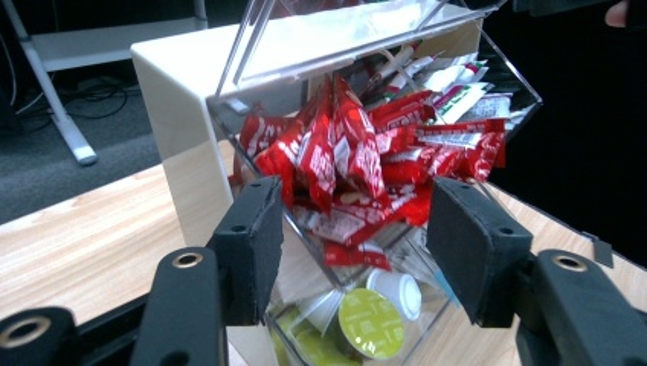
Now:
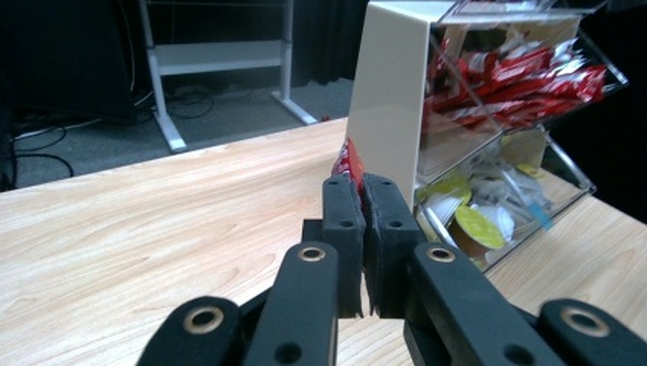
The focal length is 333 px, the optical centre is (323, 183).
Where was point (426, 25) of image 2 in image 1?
[200, 102]
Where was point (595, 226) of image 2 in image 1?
hidden
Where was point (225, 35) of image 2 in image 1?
[125, 16]
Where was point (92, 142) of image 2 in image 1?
out of view
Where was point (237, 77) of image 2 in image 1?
hidden
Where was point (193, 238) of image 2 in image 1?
out of view
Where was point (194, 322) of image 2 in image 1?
on the gripper
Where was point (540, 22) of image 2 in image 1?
[430, 35]
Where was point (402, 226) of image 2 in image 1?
on the gripper
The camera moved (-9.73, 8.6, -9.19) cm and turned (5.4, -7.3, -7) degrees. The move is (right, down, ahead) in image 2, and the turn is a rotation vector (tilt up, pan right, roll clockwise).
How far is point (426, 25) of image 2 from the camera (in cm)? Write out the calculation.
Same point in image 1: (200, 102)
Lens distortion: small
Without the rotation = (200, 102) rotated by (-5.4, 7.3, 7) degrees = (256, 126)
Parallax in x = 256 - 426 = -170 px
Pixels from centre = 256 - 323 = -67 px
Depth = (focal length * move right - pixels from centre * move ahead) / parallax = (333 * (-9.73) - (-67) * (-9.19)) / (-170) = (-3240.09 - 615.73) / (-170) = -3855.82 / (-170) = 22.7 cm
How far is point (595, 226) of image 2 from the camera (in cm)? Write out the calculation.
Same point in image 1: hidden, so can't triangulate
Depth ≈ 47.8 cm
